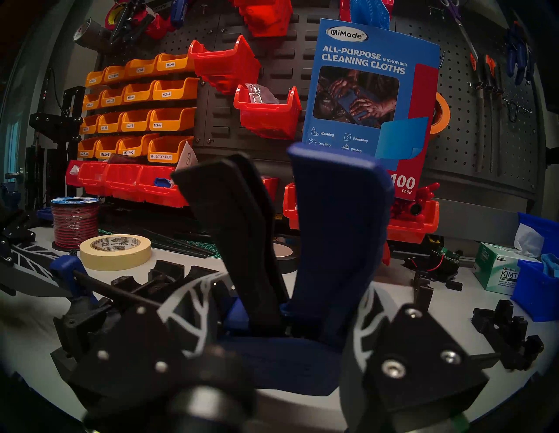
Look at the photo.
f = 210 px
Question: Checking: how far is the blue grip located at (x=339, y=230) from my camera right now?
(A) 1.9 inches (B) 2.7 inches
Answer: (B) 2.7 inches

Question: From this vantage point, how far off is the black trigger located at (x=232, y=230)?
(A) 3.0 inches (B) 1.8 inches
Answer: (A) 3.0 inches

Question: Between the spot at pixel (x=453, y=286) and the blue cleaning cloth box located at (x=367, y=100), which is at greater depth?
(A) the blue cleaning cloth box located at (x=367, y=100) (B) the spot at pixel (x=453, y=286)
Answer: (B) the spot at pixel (x=453, y=286)

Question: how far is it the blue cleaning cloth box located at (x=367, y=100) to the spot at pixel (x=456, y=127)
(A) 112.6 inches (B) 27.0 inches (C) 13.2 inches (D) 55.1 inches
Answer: (C) 13.2 inches

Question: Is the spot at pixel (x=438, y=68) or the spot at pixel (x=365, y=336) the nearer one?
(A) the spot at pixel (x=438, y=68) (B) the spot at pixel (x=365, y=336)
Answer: (B) the spot at pixel (x=365, y=336)

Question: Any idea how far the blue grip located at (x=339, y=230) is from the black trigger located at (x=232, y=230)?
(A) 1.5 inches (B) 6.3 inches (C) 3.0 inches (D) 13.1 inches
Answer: (A) 1.5 inches

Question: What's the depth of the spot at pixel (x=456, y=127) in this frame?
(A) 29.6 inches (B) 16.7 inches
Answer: (B) 16.7 inches

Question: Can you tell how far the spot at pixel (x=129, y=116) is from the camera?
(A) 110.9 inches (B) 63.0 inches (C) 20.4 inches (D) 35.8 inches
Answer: (C) 20.4 inches

